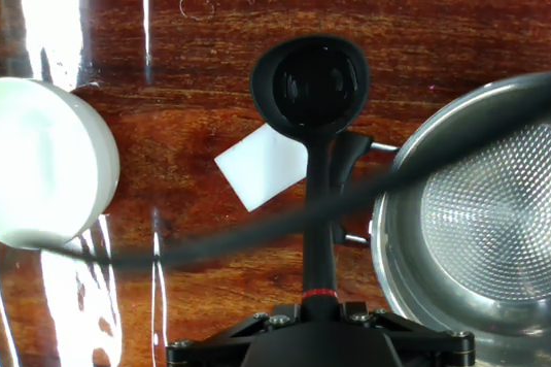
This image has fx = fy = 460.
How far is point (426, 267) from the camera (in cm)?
49.7
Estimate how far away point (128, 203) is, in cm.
56.7
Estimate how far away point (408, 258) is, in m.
0.484
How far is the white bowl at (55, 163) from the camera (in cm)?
51.0
